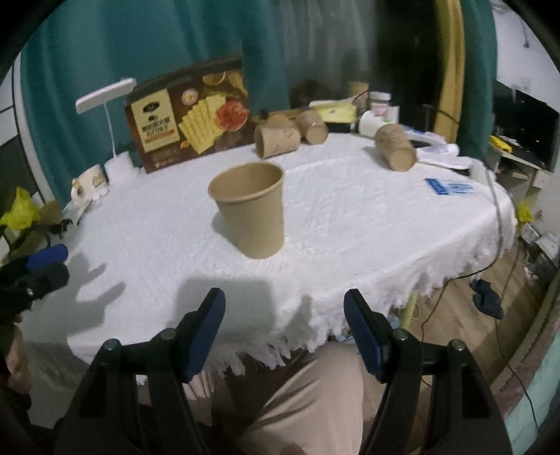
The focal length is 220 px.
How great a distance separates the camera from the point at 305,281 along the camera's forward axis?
0.676ft

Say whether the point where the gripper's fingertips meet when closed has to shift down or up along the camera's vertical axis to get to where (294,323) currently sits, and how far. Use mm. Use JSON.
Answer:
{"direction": "down", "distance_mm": 50}

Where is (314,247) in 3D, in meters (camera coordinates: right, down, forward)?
(0.035, 0.015, 0.239)

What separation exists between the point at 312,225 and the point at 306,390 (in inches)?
10.32

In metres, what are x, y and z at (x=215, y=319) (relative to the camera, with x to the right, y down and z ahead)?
(-0.035, 0.044, 0.102)

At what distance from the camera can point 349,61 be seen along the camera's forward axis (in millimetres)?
785

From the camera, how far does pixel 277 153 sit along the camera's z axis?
1.472 ft

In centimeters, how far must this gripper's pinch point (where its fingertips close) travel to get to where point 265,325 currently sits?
7.4

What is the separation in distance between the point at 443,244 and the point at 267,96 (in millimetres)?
619

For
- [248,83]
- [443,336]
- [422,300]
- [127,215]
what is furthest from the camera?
[422,300]

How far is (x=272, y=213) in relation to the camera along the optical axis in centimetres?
20.2

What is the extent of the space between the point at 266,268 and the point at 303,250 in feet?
0.152

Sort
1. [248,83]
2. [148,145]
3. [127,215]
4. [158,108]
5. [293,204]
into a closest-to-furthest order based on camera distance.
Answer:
[293,204] → [127,215] → [158,108] → [148,145] → [248,83]

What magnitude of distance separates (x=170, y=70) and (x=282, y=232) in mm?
628

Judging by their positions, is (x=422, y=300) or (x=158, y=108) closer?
(x=158, y=108)

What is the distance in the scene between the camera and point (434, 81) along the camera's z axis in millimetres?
631

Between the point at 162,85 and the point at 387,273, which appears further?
the point at 162,85

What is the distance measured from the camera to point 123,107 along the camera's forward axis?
18.06 inches

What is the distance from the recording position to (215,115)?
1.574 ft

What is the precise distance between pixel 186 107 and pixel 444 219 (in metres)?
0.603

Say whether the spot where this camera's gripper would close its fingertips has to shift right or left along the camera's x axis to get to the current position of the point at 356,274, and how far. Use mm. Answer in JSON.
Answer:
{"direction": "right", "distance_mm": 73}

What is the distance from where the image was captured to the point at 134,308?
0.194 meters

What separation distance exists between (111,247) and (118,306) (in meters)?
0.143

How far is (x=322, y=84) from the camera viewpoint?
855 mm

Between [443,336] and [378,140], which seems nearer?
[378,140]

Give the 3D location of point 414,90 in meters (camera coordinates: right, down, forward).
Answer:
(0.675, -0.738, 0.759)

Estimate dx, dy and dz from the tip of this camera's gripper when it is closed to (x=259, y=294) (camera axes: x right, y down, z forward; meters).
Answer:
(-0.023, 0.022, 0.071)
